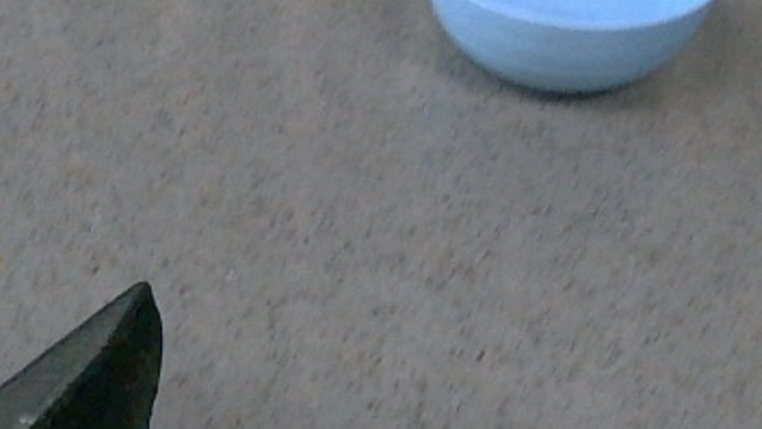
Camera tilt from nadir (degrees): 45
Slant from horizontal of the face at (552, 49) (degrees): 73
